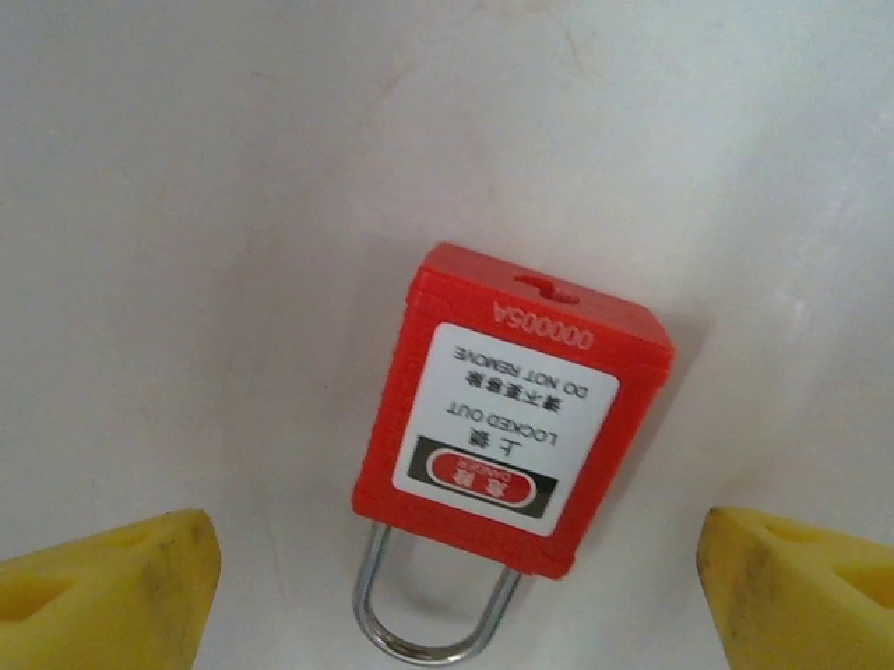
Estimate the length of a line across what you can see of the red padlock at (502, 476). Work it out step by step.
True span: about 3.8 cm
Edges: (371, 434), (597, 507)
Span in the image = sqrt((597 - 371)^2 + (507 - 434)^2) = 237 px
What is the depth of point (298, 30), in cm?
8.5
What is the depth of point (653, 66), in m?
0.080
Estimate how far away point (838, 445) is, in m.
0.097
